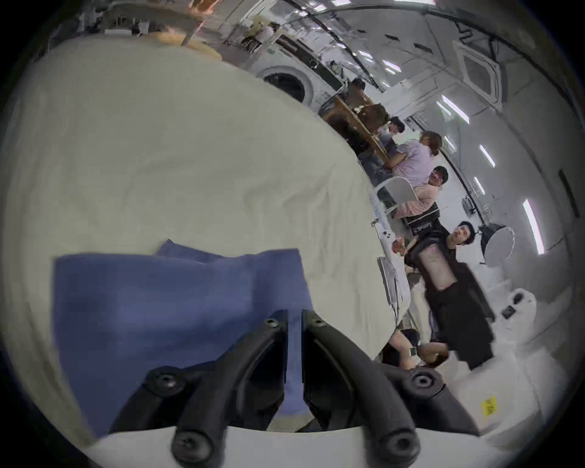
Of the surface at (282, 154) and the surface at (368, 154), which has the smaller depth?
the surface at (282, 154)
The surface at (412, 120) farther than the surface at (273, 107) by, in meters?
roughly 4.716 metres
What distance is the surface at (399, 239) from the camera at, in meters?
roughly 0.699 metres
Depth-wise, the surface at (255, 352) or the surface at (230, 228): which comes first?
the surface at (255, 352)
distance the surface at (282, 154) and the surface at (273, 107)
Give it in meters.
roughly 0.271 metres
